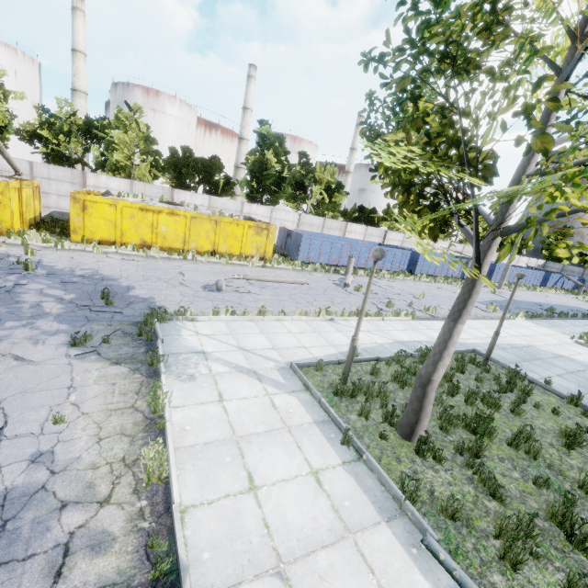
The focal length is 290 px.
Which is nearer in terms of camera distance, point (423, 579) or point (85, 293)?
point (423, 579)

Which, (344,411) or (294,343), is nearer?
(344,411)

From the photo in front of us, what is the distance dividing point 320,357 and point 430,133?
607 centimetres

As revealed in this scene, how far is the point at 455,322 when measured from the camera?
17.1 feet

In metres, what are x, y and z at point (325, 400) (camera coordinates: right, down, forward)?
(0.71, 2.38, 6.58)

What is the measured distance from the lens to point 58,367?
19.4 feet

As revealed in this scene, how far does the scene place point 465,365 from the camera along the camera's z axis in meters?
9.09

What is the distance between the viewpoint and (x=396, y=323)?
12930 millimetres

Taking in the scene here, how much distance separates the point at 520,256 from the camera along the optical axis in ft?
159

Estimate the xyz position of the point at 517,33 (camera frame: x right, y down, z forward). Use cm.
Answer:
(321, -374, 422)

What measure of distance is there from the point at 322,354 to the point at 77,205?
603 inches

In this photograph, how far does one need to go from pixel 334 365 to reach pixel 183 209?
14513 millimetres

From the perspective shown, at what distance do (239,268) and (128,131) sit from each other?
1534cm

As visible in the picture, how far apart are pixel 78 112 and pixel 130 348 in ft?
169

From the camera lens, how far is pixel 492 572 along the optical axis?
3.74 meters

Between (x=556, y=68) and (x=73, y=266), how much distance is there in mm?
15030

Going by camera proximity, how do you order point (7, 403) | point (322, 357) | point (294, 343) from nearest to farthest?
point (7, 403), point (322, 357), point (294, 343)

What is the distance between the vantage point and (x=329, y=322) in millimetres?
11531

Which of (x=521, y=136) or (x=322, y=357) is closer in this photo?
(x=521, y=136)

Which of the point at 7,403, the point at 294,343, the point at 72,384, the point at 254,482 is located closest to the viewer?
the point at 254,482

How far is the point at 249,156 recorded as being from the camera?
93.0 feet

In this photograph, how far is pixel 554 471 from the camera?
5746 millimetres

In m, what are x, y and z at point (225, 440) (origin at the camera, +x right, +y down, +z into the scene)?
(-1.15, 2.47, 4.96)
